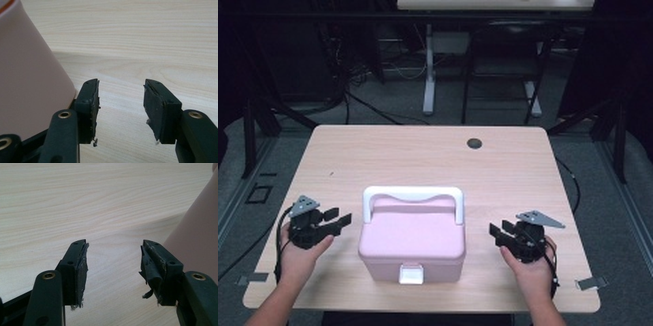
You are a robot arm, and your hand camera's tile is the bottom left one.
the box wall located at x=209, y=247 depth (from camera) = 116 millimeters.
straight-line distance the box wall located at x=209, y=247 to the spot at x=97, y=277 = 114 millimeters.
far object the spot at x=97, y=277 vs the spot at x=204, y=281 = The spot at x=97, y=277.
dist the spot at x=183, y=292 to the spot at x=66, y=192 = 253 millimeters.
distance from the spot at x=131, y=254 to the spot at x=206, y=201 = 113 millimeters.
